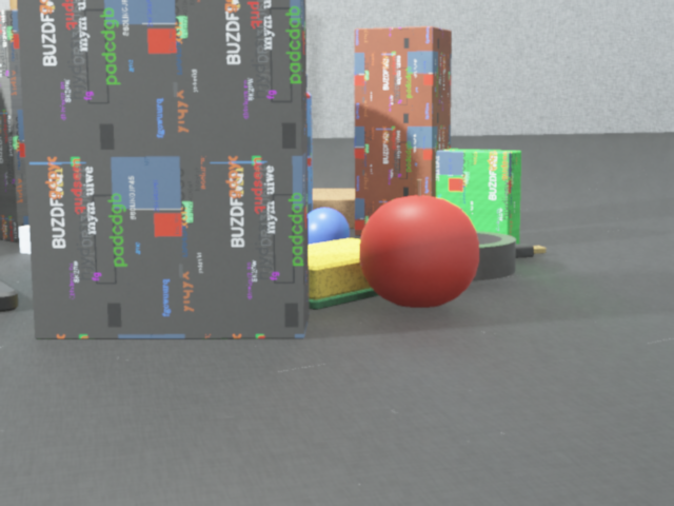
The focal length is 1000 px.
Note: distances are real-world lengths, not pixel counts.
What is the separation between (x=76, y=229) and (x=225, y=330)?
0.097 meters

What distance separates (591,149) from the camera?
2.427 meters

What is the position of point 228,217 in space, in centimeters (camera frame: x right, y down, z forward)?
(-5.8, -1.9, 53.7)

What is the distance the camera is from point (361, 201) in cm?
94.2

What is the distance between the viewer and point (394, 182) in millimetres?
928

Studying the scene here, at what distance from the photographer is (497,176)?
85.3cm

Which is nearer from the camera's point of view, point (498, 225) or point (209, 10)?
point (209, 10)

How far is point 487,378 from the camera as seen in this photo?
0.468m

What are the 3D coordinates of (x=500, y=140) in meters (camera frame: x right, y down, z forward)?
(0.474, -0.325, 2.907)

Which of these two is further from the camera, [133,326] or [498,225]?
[498,225]

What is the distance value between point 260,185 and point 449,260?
128mm

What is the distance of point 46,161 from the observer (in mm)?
534

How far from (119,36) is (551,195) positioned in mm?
887

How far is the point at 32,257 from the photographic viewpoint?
0.542 meters

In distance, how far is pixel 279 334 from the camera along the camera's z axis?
0.546 metres

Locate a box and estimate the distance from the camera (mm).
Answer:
(482, 187), 862 mm

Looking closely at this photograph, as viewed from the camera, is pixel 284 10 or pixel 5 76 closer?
pixel 284 10

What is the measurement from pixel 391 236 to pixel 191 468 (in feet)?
0.871
